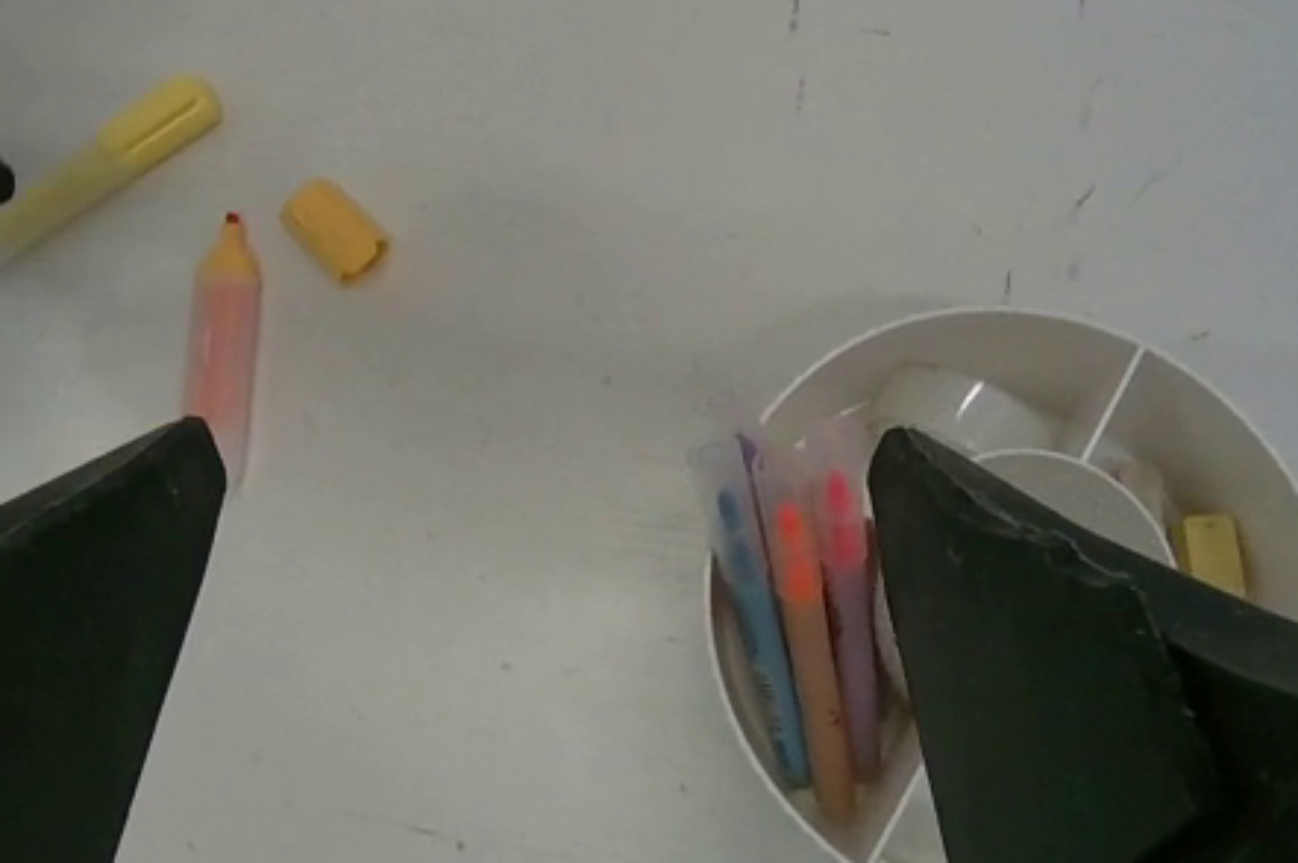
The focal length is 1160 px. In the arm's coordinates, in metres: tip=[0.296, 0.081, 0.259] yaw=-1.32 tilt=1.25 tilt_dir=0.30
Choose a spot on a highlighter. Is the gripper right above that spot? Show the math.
Highlighter: at (174, 113)
Spot straight below the gripper: (677, 636)
Error right in the picture ≈ -0.189 m
Error up in the picture ≈ 0.195 m
Picture right, in the arm's axes = (cos(yaw), sin(yaw)) = (cos(-1.32), sin(-1.32)) = (0.248, -0.969)
Picture up, in the arm's axes = (-sin(yaw), cos(yaw)) = (0.969, 0.248)
Move = error right * picture right + error up * picture up = -0.189 * (0.248, -0.969) + 0.195 * (0.969, 0.248) = (0.142, 0.232) m
Target = tip + move = (0.296, 0.081) + (0.142, 0.232) = (0.438, 0.313) m
Distance to move = sqrt(0.142^2 + 0.232^2) = 0.272 m
Lined up (within 0.02 m)? 0.272 >= 0.02, so no
